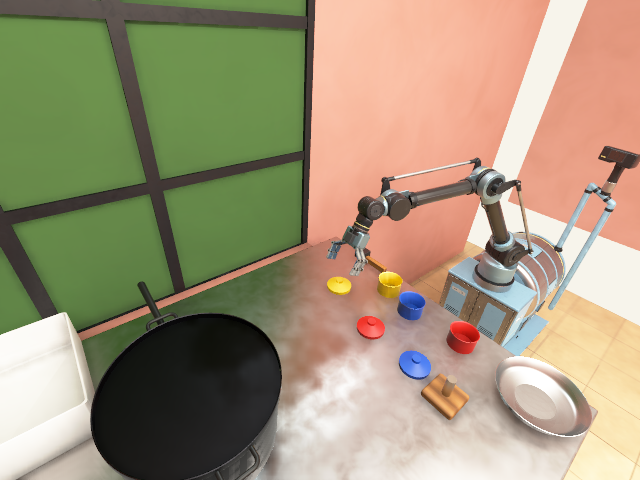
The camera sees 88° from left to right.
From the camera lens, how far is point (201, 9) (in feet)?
3.040

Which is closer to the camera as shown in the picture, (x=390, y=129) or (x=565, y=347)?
(x=390, y=129)

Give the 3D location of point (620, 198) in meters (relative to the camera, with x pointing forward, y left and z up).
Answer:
(3.287, -2.997, 0.414)

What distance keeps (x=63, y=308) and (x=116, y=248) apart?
25.1cm

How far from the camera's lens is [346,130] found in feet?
4.857

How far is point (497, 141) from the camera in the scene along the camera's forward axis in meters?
2.534

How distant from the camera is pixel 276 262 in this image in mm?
1453

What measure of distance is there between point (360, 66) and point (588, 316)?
2.520m

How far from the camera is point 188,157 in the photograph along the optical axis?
110.1 centimetres

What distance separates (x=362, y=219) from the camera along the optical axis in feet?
3.973

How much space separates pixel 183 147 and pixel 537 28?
2.402 meters

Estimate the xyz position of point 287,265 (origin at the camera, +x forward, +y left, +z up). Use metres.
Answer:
(1.439, 0.142, -0.111)

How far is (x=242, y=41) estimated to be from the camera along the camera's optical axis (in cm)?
104.4

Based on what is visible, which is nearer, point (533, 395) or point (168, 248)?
point (533, 395)

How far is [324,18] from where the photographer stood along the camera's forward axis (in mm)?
1169

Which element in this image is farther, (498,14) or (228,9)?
(498,14)

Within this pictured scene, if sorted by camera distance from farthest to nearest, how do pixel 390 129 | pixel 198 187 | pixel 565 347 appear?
pixel 565 347
pixel 390 129
pixel 198 187

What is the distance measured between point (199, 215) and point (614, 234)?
13.540 feet

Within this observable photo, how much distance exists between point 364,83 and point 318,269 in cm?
82.7

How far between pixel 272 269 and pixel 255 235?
16.8 cm

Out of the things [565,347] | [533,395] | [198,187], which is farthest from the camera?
[565,347]

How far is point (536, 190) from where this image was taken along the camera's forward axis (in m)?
3.851

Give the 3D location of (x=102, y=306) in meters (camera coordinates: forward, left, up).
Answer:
(1.144, 0.755, -0.231)
